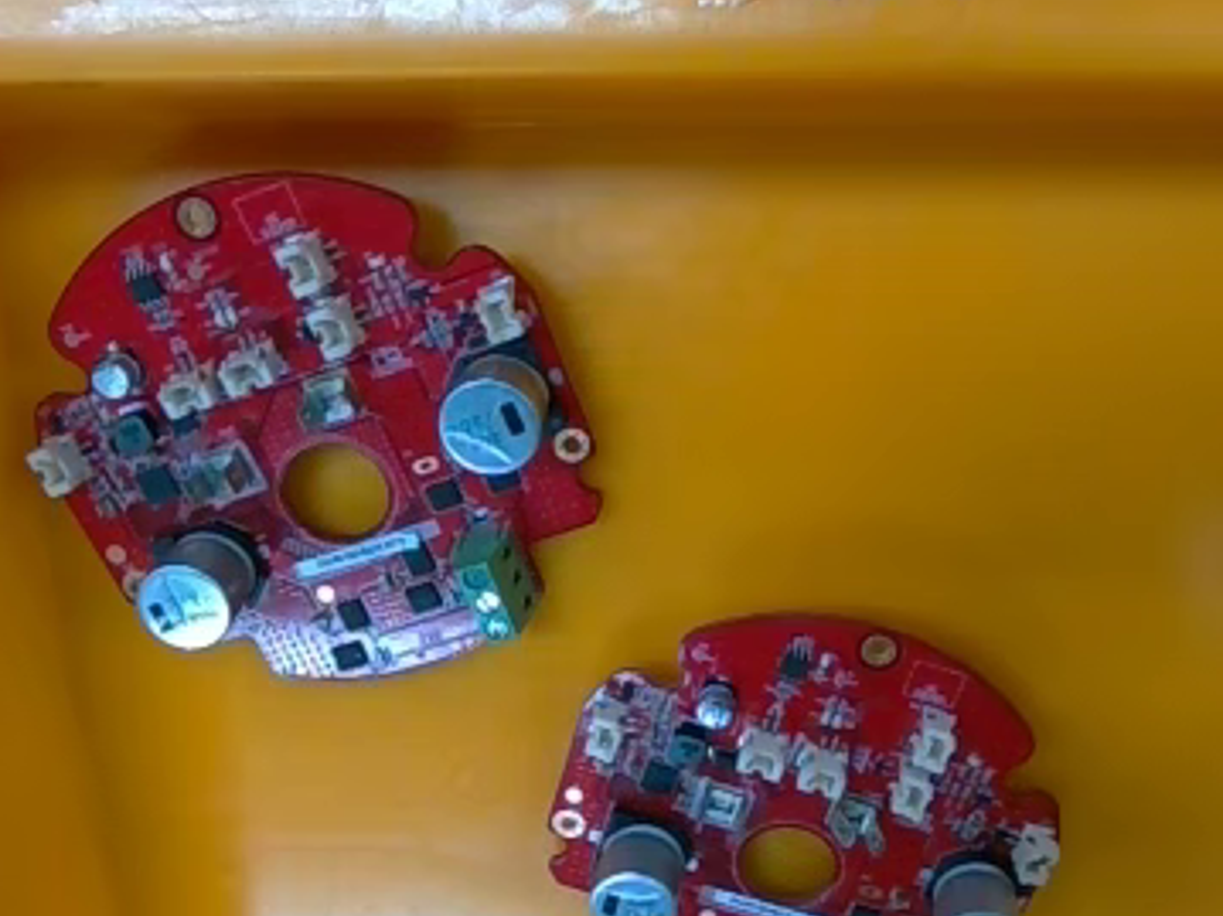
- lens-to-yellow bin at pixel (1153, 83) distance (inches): 7
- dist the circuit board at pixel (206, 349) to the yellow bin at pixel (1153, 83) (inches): 6
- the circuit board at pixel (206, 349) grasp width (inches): 3
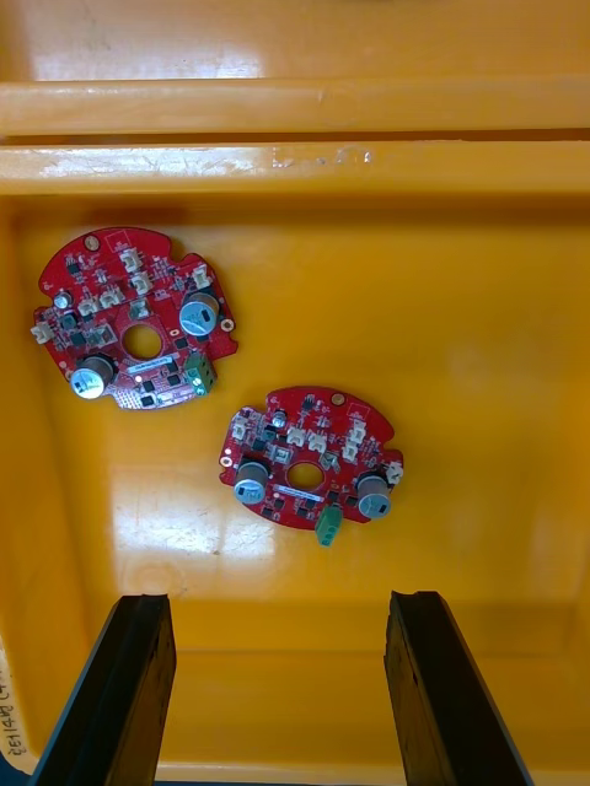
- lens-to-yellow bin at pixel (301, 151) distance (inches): 6
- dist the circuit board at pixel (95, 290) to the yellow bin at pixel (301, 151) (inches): 5
